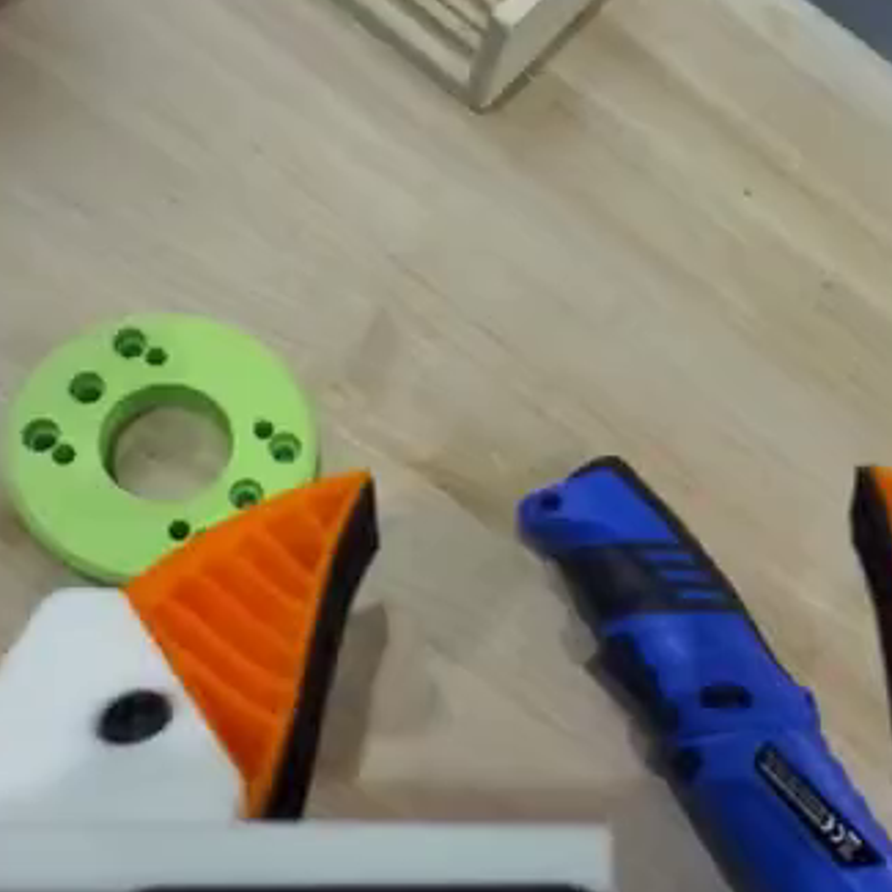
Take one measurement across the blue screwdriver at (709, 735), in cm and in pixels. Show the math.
Real size ~ 5.2 cm
Edge pixels: (659, 766), (795, 683)
Size in pixels = sqrt((795 - 659)**2 + (766 - 683)**2) = 159 px
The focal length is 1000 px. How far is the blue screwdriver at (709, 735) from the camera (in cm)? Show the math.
Depth = focal length * real size / size in pixels = 1000 * 5.2 / 159 = 32.7 cm
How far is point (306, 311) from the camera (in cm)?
35.7
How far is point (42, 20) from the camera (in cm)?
36.0
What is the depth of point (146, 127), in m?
0.360
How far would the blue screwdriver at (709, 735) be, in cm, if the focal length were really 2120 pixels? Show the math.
Depth = focal length * real size / size in pixels = 2120 * 5.2 / 159 = 69.3 cm
